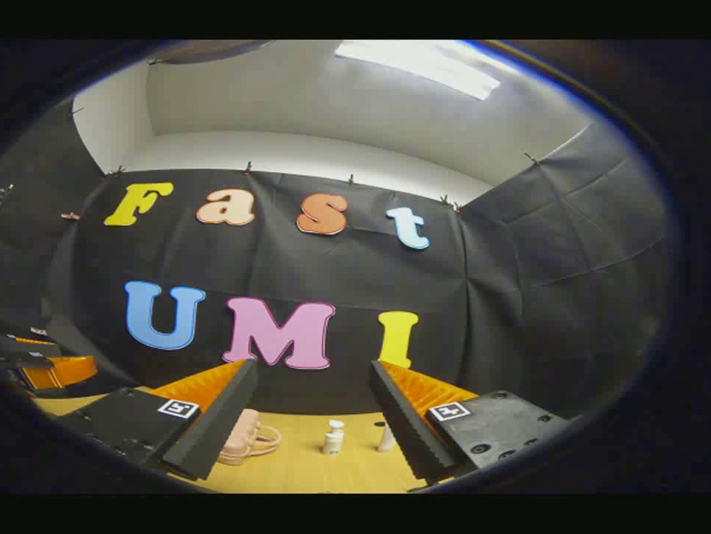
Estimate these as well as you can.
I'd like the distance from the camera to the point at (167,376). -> About 0.495m.
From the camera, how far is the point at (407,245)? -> The depth is 0.977m.
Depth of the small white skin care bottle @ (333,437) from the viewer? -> Looks like 0.372m.
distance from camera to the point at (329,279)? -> The camera is 0.808m from the point at (329,279).
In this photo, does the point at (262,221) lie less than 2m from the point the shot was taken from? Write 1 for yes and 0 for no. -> 1
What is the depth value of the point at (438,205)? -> Roughly 1.153m.
